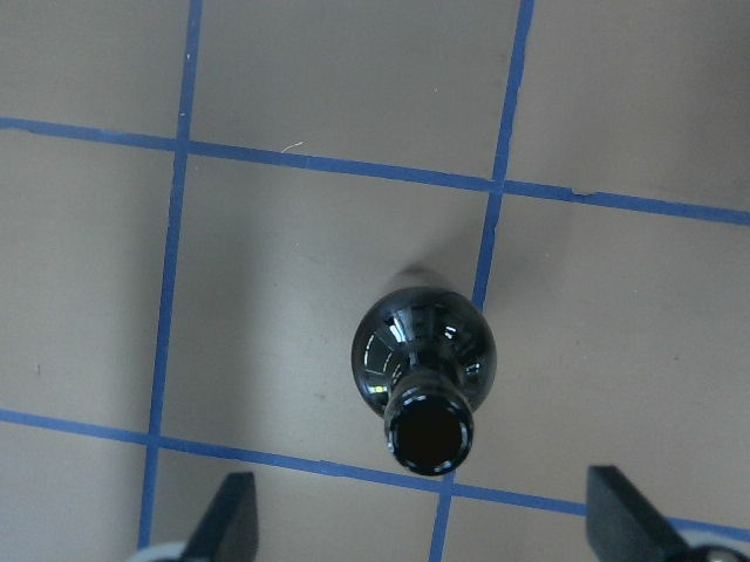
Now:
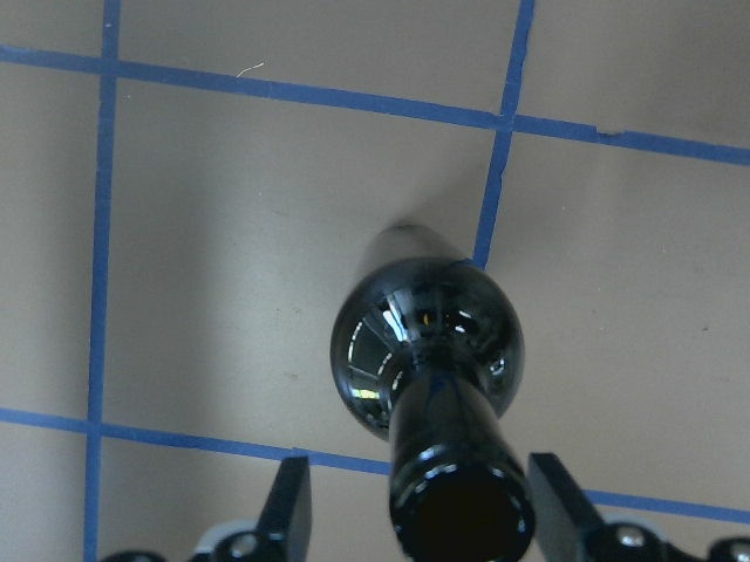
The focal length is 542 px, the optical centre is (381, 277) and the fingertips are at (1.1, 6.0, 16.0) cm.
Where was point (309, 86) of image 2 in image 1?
[339, 159]
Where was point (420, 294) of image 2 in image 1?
[417, 311]
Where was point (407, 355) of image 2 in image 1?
[403, 352]
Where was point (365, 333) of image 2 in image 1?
[375, 342]
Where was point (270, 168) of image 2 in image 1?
[306, 223]
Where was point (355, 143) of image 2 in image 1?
[375, 203]
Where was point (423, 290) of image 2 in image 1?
[420, 309]
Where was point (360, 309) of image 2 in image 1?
[372, 325]
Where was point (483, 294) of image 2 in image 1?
[466, 315]
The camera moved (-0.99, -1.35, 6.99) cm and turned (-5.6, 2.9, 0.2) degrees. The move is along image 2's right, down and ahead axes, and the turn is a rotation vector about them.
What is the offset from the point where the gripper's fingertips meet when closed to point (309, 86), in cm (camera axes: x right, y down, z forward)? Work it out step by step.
Same point in image 1: (339, 159)
Lens distortion: small, but there's too little parallax to triangulate reliably
Depth by eye ≈ 32.4 cm
Right of the camera = (x − centre x) × depth / focal length = (309 − 381) × 32.4 / 542 = -4.3 cm
Down from the camera = (y − centre y) × depth / focal length = (86 − 277) × 32.4 / 542 = -11.4 cm
Offset = (right, down, depth) − fingertips = (-4.3, -11.4, 32.4) − (1.1, 6.0, 16.0) = (-5.4, -17.4, 16.4) cm
Between the fingers? no
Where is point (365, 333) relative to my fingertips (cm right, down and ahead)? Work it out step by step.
Same point in image 1: (375, 342)
Lens distortion: small
Corrected for the turn = (375, 342) rotated by (5.6, -2.9, -0.2) degrees = (348, 289)
Parallax in y = 289 − 333 = -44 px
Pixels from centre = 289 − 277 = 12 px
Depth = (focal length × move down − pixels from centre × move ahead) / parallax = (542 × (-1.35) − 12 × 6.99) / (-44) = (-731.7 − 83.88) / (-44) = -815.58 / (-44) = 18.5 cm
Right of the camera = (x − centre x) × depth / focal length = (365 − 381) × 18.5 / 542 = -0.5 cm
Down from the camera = (y − centre y) × depth / focal length = (333 − 277) × 18.5 / 542 = 1.9 cm
Offset = (right, down, depth) − fingertips = (-0.5, 1.9, 18.5) − (1.1, 6.0, 16.0) = (-1.6, -4.1, 2.5) cm
Between the fingers? no
